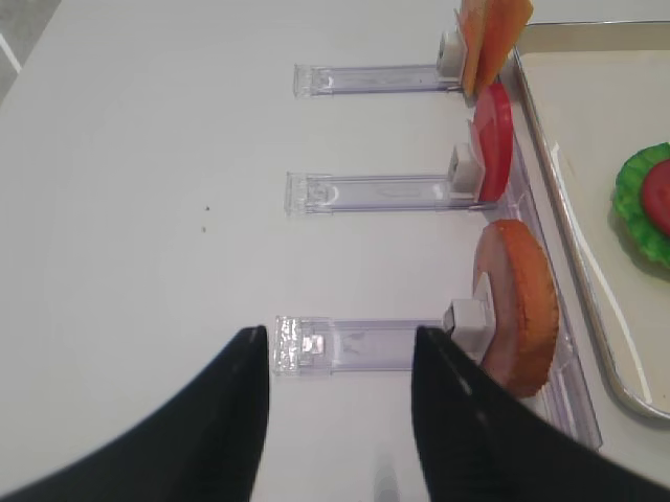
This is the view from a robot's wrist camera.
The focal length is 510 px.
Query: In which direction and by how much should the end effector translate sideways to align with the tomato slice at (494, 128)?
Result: Right 10.3 cm.
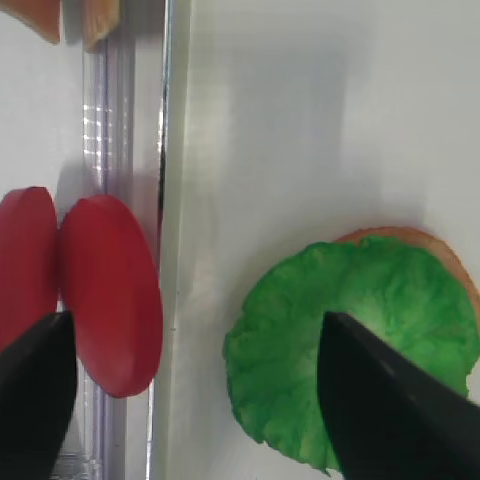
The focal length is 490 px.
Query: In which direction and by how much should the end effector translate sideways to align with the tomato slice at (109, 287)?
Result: Left 3.1 cm.
